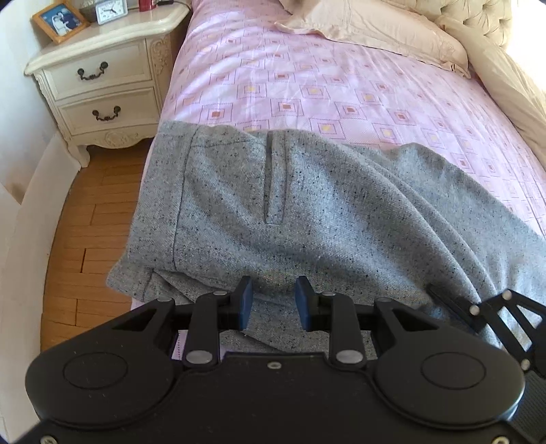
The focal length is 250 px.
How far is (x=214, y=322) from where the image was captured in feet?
0.252

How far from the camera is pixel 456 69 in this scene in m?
0.542

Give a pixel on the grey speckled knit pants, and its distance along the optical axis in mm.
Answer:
(307, 218), 162 mm

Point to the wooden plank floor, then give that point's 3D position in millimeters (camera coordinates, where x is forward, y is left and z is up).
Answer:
(91, 218), at (734, 645, 20)

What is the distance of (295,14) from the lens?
445 mm

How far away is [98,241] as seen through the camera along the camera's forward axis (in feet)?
2.286

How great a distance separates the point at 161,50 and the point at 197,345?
2.359 feet

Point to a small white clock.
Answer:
(111, 10)

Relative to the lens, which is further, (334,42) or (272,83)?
(334,42)

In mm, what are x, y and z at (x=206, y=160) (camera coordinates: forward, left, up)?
(184, 51, 48)

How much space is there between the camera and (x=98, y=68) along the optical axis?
0.492 meters

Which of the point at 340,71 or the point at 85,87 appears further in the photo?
the point at 85,87

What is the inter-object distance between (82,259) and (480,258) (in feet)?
3.174

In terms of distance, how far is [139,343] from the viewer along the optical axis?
0.060 m

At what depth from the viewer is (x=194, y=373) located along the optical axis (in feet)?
0.175

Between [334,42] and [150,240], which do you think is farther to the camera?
[334,42]

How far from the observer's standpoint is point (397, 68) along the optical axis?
0.418 m

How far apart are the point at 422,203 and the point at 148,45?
701 mm

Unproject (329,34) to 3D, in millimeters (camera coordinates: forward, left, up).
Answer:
(455, -123, 431)

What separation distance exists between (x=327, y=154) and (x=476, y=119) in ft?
1.576
